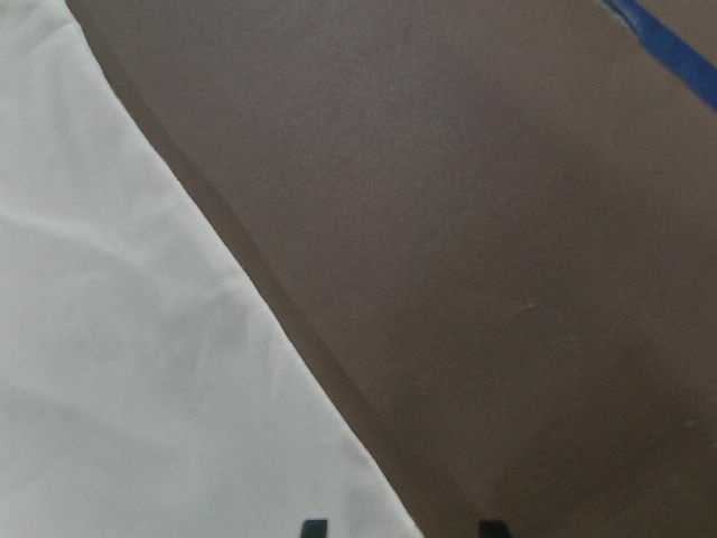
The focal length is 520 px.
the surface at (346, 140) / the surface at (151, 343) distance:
4.1 inches
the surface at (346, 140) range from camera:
7.6 inches
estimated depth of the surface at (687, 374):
5.8 inches
